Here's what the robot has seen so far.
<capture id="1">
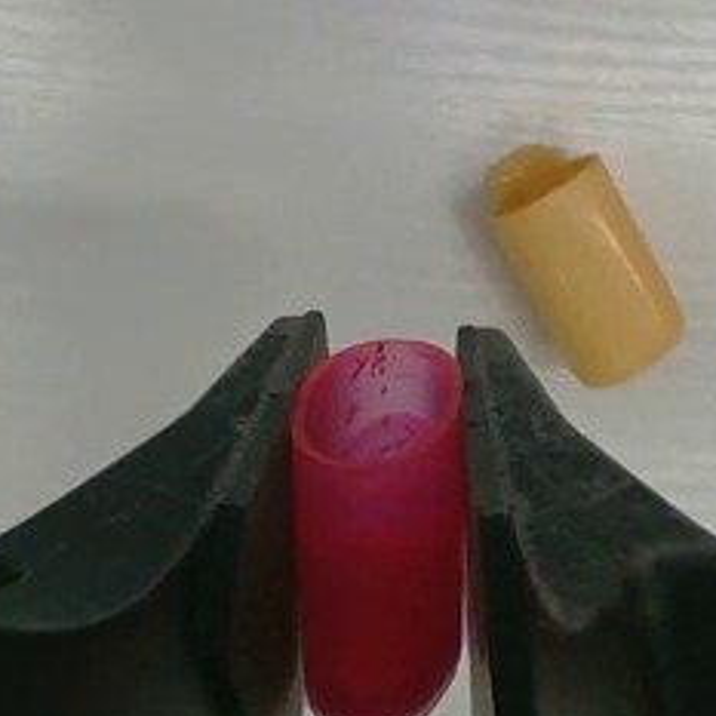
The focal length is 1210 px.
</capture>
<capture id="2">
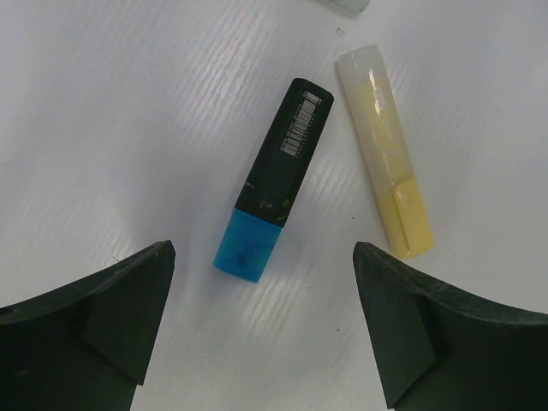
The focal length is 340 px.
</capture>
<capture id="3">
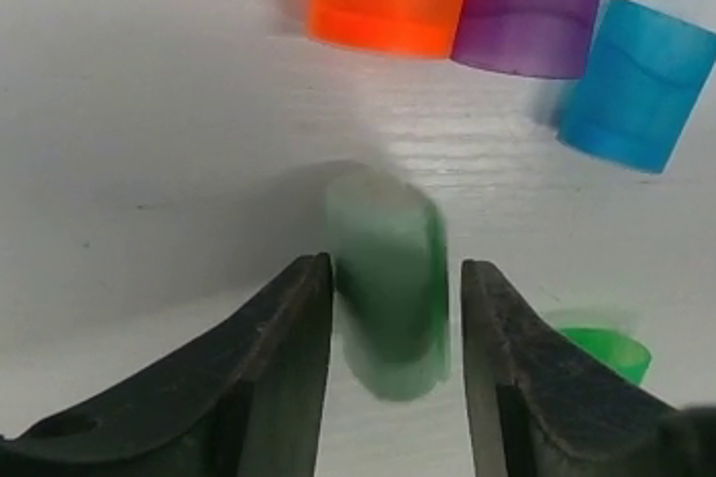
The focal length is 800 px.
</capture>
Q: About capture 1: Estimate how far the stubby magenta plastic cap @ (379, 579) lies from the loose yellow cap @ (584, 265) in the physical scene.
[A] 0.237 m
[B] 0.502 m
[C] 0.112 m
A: C
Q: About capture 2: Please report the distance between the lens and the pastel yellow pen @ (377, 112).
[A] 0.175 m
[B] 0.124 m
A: A
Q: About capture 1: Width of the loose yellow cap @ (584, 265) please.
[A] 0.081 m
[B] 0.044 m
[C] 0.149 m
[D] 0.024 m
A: D
